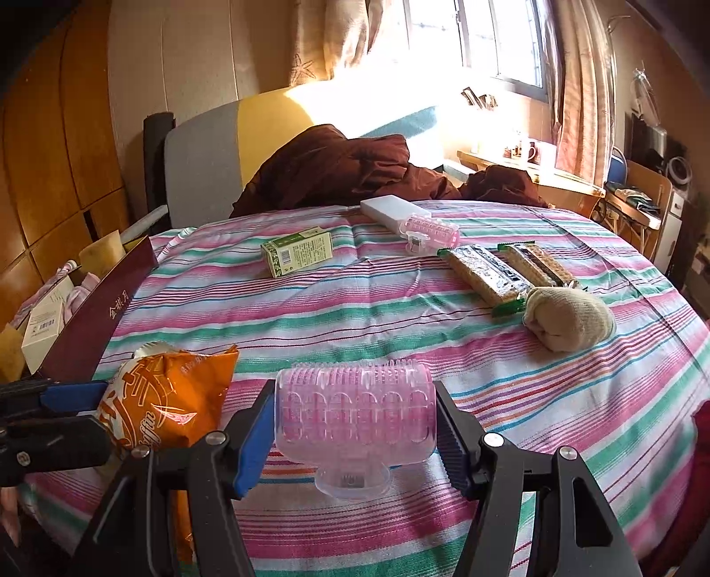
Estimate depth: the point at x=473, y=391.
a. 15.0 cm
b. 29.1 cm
a
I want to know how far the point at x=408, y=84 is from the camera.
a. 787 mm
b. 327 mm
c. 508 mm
a
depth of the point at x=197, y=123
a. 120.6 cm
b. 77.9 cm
b
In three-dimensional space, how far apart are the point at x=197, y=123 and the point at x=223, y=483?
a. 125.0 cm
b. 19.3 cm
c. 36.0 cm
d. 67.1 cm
a
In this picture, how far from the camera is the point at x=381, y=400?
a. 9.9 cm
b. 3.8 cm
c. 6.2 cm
a
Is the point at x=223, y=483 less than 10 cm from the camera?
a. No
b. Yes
b
